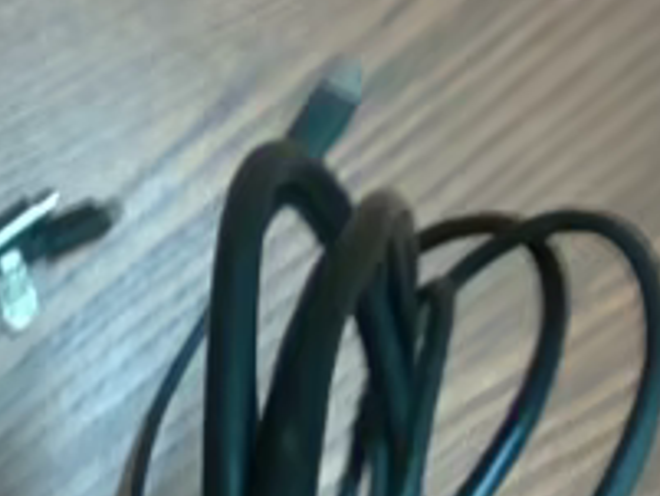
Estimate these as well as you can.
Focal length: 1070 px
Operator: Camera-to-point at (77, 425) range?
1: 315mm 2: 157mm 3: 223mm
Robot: 1
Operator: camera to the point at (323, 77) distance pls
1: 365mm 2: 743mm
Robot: 1
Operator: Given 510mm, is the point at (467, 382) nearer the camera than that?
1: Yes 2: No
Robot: 1
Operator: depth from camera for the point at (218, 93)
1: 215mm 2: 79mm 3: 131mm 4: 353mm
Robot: 4
